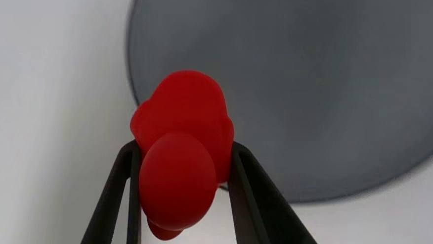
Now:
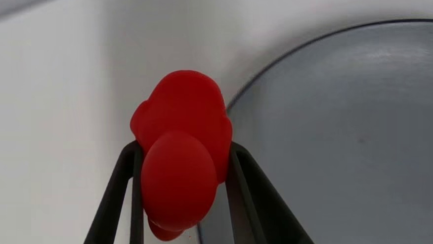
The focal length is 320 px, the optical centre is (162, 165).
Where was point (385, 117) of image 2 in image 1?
out of view
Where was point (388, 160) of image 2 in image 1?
[312, 5]
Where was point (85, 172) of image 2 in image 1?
out of view
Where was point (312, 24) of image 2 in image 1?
out of view
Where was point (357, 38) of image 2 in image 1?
out of view
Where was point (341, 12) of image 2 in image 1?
out of view
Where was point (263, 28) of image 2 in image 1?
out of view
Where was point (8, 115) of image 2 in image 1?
out of view
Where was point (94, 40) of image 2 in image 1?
out of view
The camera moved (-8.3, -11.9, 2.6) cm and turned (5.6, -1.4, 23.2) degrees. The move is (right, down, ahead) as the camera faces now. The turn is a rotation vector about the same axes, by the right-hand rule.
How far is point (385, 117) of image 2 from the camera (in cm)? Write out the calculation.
Match in image 1: out of view, so can't triangulate
Depth ≈ 20.2 cm
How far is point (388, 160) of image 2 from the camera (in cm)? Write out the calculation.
Match in image 1: (312, 5)
Lens distortion: small
Corrected for the turn = (312, 5) rotated by (-5.6, 1.4, -23.2) degrees = (247, -4)
Parallax in y = -4 − 160 = -164 px
Pixels from centre = -4 − 165 = -169 px
Depth = (focal length × move down − pixels from centre × move ahead) / parallax = (320 × (-11.9) − (-169) × 2.6) / (-164) = (-3808 − (-439.4)) / (-164) = -3368.6 / (-164) = 20.5 cm
